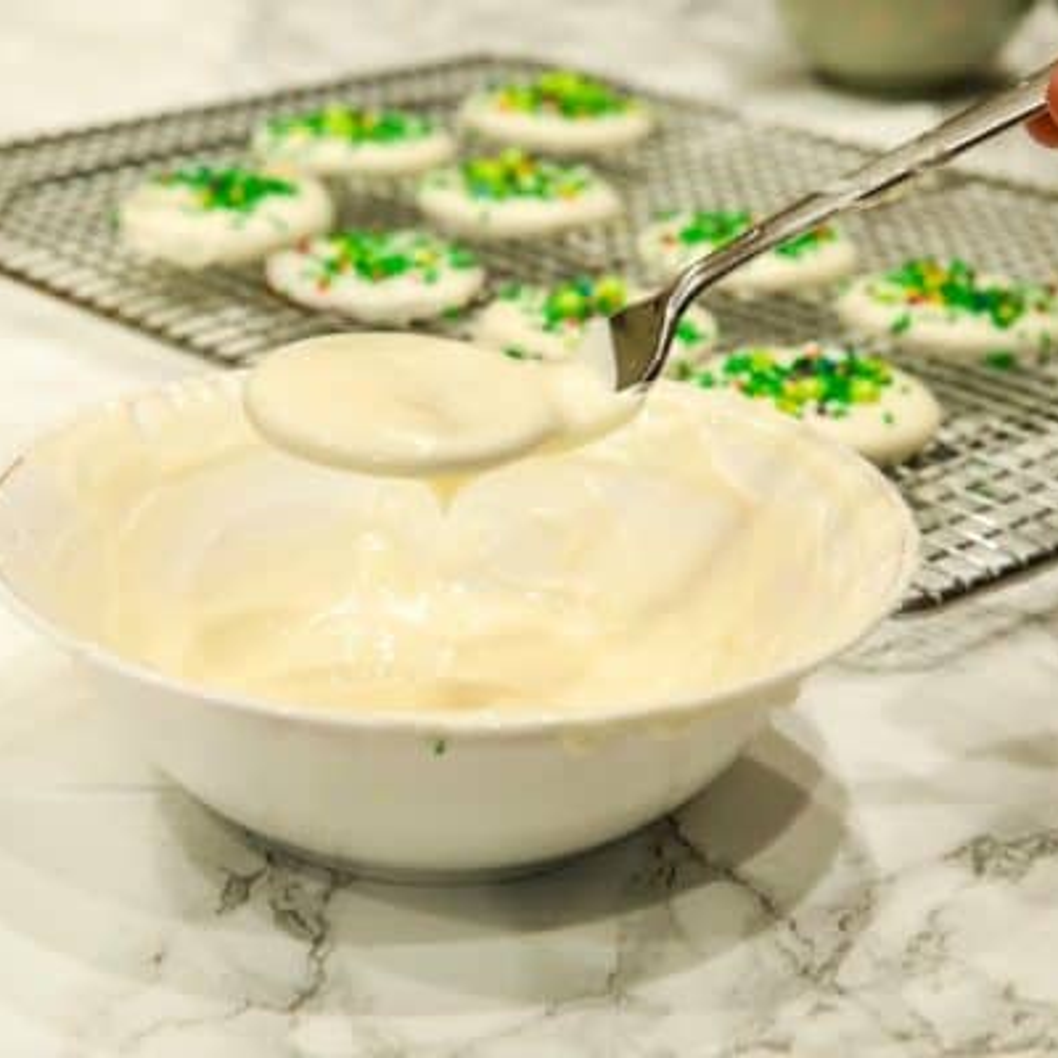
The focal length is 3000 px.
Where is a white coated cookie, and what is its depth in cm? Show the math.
Location: (834, 395)
Endpoints: (710, 361), (937, 427)
Apparent size = sqrt((937 - 710)**2 + (427 - 361)**2) = 236 px
Physical size ~ 5.1 cm
Distance from the camera = focal length * physical size / apparent size = 3000 * 5.1 / 236 = 64.8 cm
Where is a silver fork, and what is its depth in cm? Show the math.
Location: (802, 218)
Endpoints: (612, 345), (1056, 64)
Apparent size = sqrt((1056 - 612)**2 + (345 - 64)**2) = 525 px
Physical size ~ 9.1 cm
Distance from the camera = focal length * physical size / apparent size = 3000 * 9.1 / 525 = 52.0 cm
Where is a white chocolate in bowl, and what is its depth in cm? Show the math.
Location: (472, 575)
Endpoints: (51, 567), (900, 559)
Apparent size = sqrt((900 - 51)**2 + (567 - 559)**2) = 849 px
Physical size ~ 15.1 cm
Distance from the camera = focal length * physical size / apparent size = 3000 * 15.1 / 849 = 53.4 cm
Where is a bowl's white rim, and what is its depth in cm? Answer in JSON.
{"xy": [445, 720], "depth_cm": 43.8}
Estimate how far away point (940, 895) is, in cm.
48.9
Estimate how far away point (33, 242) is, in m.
0.750
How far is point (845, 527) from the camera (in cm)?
49.6
